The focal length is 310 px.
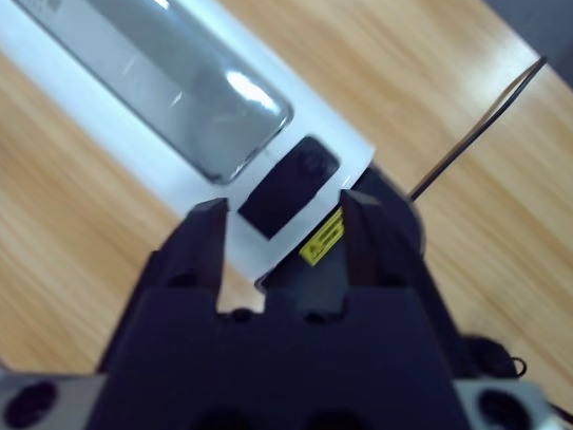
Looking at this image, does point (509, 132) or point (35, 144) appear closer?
point (35, 144)

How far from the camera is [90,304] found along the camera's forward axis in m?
0.332

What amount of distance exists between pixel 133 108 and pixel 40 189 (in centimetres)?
28.3

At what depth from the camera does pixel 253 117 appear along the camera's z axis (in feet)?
0.442

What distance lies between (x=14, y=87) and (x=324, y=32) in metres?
0.356

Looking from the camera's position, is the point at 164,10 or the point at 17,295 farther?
the point at 17,295

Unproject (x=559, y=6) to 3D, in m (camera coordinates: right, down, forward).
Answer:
(1.083, -0.824, 1.221)

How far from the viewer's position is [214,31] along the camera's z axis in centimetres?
13.9

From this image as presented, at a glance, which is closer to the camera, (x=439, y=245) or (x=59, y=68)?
(x=59, y=68)

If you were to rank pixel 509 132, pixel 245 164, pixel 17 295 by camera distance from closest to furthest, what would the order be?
pixel 245 164 < pixel 17 295 < pixel 509 132

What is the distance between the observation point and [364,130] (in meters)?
0.366

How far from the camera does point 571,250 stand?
38.0cm

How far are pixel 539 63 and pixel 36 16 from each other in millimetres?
497

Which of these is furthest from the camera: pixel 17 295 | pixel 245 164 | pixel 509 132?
pixel 509 132

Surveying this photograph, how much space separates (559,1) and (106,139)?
1784 mm

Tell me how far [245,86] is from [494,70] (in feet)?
1.254

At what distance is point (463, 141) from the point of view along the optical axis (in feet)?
1.228

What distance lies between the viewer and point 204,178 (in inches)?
5.32

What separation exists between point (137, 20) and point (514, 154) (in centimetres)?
41.6

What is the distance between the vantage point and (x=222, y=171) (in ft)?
0.439

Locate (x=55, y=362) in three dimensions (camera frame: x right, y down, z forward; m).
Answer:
(-0.249, 0.159, 0.327)

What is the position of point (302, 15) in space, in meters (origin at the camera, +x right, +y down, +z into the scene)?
(0.018, -0.233, 0.367)

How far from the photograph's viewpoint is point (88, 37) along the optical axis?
0.433 feet
